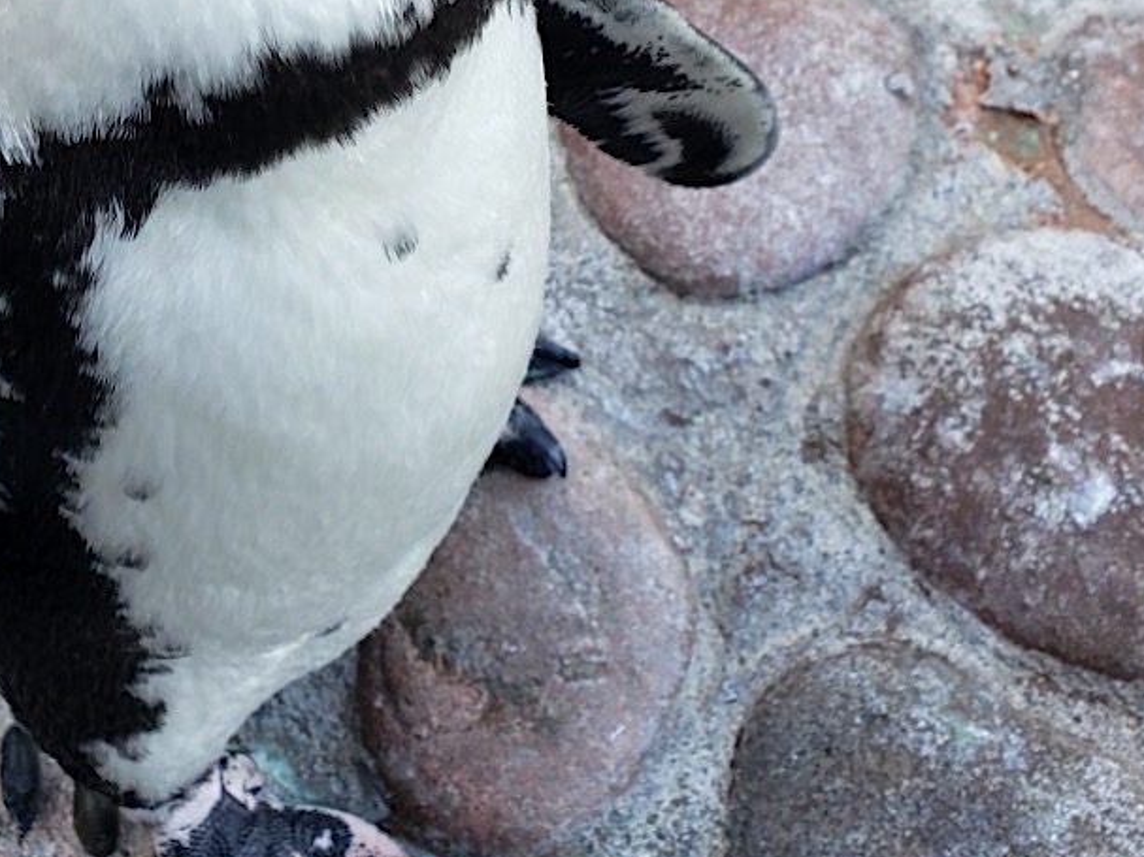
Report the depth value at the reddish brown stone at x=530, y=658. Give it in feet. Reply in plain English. The depth is 4.4 feet.
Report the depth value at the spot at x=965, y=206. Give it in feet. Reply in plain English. The depth is 4.7 feet.
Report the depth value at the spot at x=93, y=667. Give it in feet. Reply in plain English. The depth is 4.0 feet.
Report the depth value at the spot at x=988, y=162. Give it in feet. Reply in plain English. The depth is 4.7 feet.
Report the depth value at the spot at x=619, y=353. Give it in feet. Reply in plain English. The depth is 4.6 feet.
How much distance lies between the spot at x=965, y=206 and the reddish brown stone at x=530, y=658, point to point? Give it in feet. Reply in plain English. About 0.7 feet.
